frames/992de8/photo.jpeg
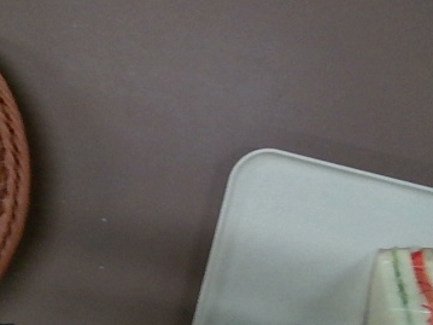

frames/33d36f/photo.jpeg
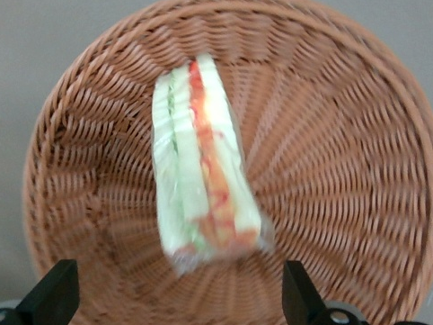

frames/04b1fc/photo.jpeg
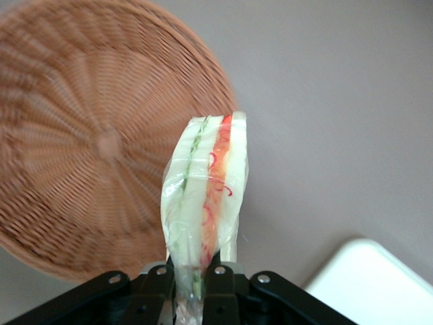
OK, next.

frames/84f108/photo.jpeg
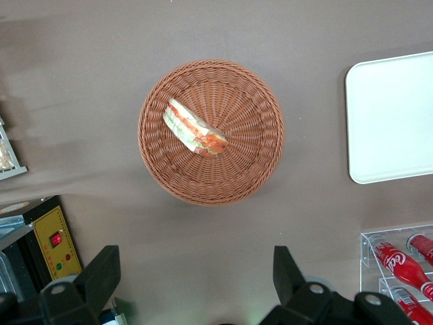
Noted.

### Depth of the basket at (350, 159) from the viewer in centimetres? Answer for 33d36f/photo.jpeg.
27.5

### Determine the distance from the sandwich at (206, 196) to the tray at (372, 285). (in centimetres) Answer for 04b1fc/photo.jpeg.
30.7

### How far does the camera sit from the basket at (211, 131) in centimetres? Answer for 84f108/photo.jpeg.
46.6

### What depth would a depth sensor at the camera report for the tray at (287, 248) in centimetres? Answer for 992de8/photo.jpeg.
40.5

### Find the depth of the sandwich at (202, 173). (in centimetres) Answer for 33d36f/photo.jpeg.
17.8

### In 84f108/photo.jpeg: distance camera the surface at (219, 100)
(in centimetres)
55.2

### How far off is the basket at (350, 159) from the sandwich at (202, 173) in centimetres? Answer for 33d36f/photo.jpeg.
14.8

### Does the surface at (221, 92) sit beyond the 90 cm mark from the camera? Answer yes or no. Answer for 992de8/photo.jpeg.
No.

